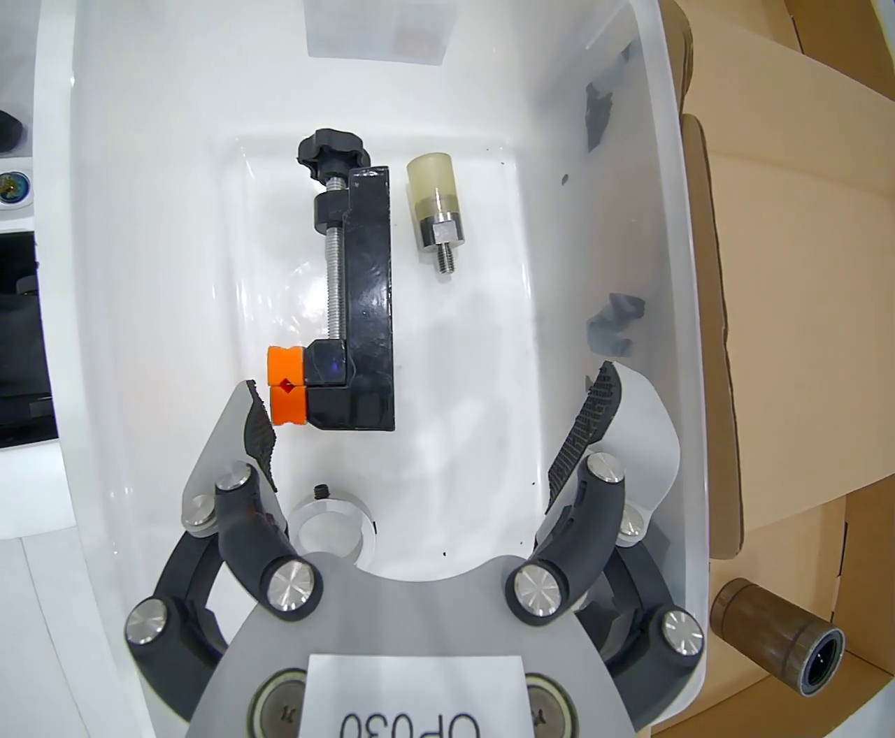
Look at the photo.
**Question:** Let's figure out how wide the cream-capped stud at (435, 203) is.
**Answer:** I'd estimate 2.7cm.

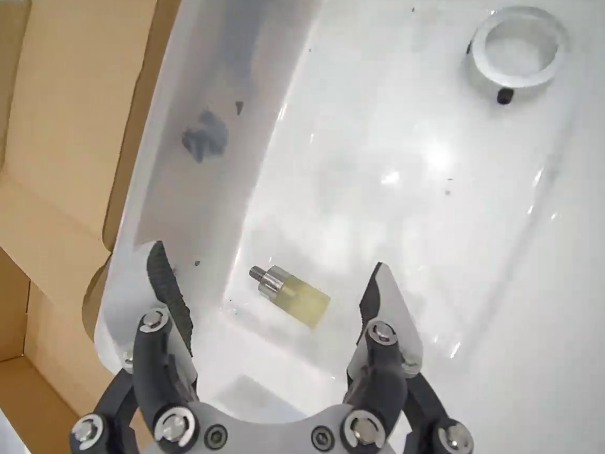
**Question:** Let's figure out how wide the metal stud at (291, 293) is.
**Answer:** I'd estimate 2.5cm.

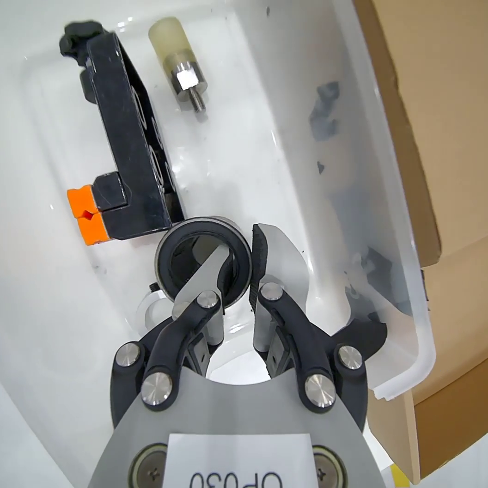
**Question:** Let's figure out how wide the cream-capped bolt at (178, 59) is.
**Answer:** I'd estimate 2.5cm.

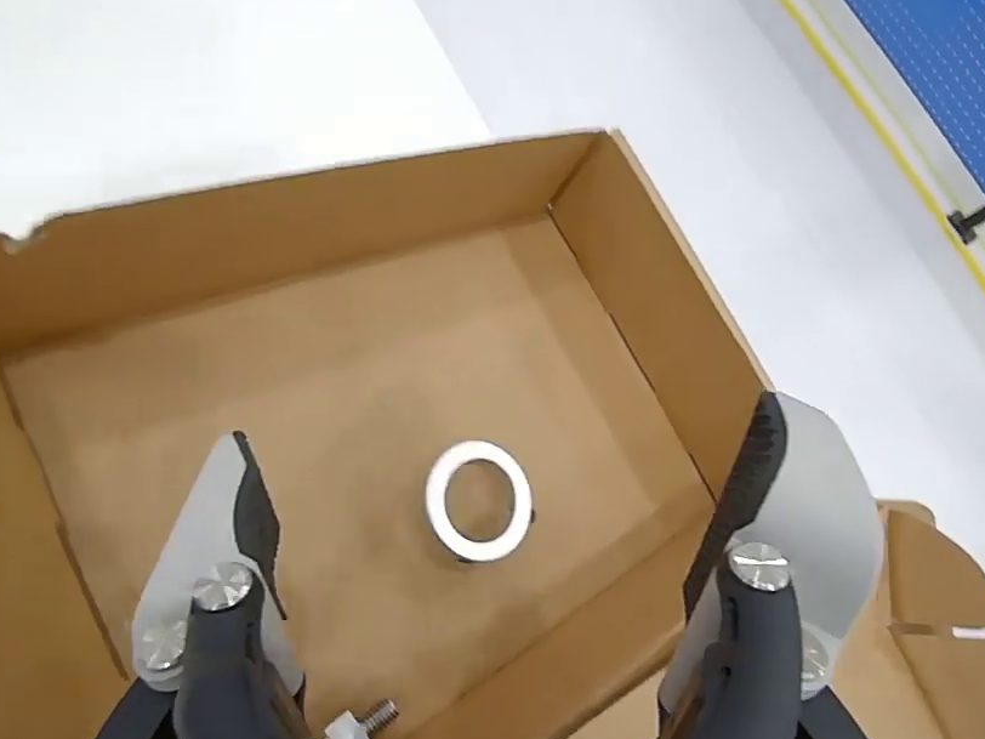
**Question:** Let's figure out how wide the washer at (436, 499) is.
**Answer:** I'd estimate 4.9cm.

